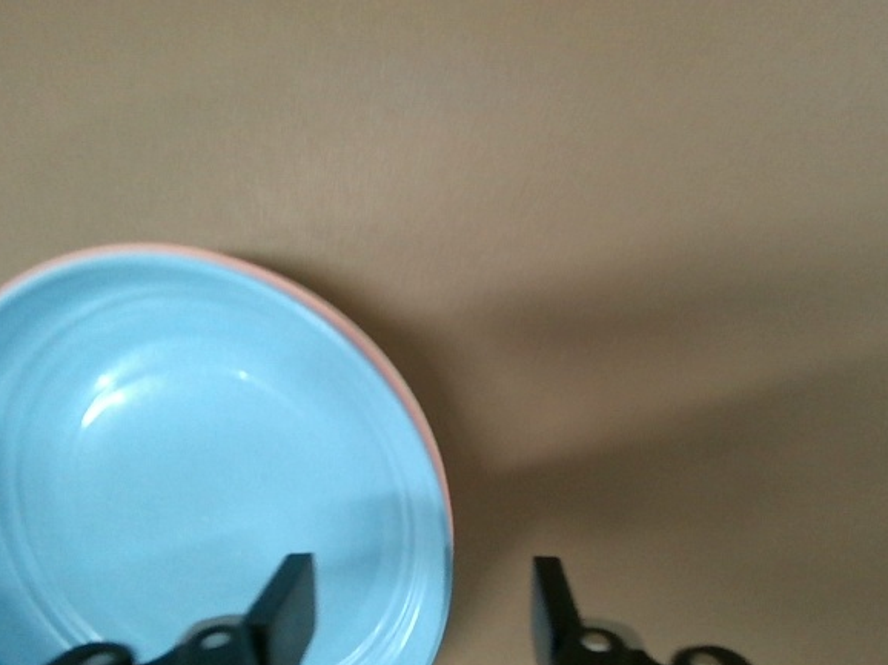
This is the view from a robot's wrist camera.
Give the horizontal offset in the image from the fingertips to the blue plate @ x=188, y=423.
The left/right gap between the gripper fingers and the blue plate @ x=188, y=423 measures 9.6 cm to the left.
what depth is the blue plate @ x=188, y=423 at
The estimated depth of the blue plate @ x=188, y=423 from the camera is 22.9 cm.
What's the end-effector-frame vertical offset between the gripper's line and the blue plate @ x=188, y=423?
To line the gripper up with the blue plate @ x=188, y=423 in its own frame, it must move 3.2 cm up.
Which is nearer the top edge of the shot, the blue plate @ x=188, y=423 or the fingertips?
The blue plate @ x=188, y=423 is nearer the top of the shot than the fingertips.
